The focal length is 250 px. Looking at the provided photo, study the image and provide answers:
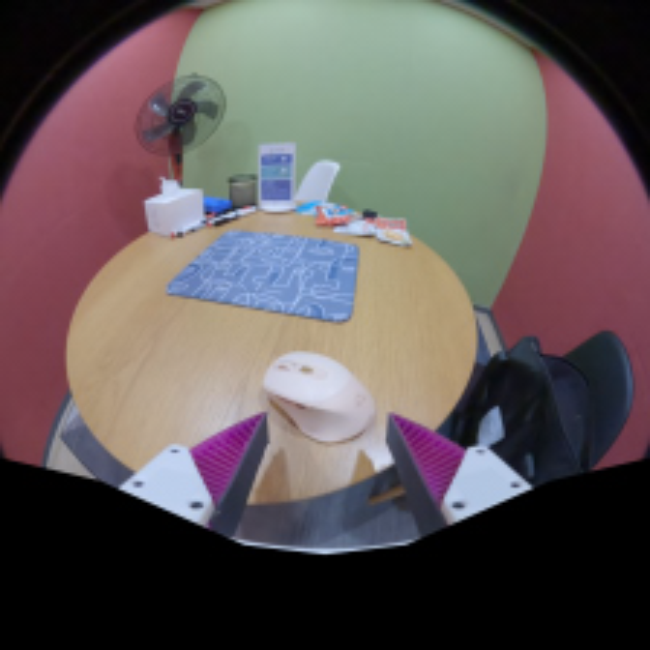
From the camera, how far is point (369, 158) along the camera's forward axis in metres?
1.139

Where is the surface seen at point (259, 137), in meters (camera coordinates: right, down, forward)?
(-0.371, -1.051, 1.107)

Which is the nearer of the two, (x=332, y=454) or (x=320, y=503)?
(x=332, y=454)

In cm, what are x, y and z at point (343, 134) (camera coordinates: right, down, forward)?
(9.7, -100.4, 106.6)

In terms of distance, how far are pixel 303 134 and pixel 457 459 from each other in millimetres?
1485

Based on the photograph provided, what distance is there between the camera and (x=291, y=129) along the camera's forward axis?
3.500ft

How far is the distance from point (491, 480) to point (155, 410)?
282 millimetres

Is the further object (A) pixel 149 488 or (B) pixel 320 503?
(B) pixel 320 503

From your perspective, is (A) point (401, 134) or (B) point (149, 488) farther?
(A) point (401, 134)

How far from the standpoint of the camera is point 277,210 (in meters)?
0.636

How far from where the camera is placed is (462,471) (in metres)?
0.081

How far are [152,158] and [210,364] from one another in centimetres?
164.6

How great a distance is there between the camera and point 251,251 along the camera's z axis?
0.459 meters

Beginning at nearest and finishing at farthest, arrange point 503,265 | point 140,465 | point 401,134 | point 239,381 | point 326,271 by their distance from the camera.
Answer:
point 140,465
point 239,381
point 326,271
point 401,134
point 503,265

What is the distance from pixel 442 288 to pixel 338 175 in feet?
3.655

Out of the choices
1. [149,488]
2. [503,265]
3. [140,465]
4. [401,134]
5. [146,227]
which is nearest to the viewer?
[149,488]

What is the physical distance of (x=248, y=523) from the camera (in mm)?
628

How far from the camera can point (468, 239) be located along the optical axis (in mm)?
1335

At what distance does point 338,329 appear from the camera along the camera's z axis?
327 millimetres

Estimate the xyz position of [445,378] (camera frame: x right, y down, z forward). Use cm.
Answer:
(14.5, 6.6, 27.9)

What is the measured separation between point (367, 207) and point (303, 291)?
1.179 meters

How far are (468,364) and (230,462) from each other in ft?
1.011

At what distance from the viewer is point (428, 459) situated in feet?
0.328
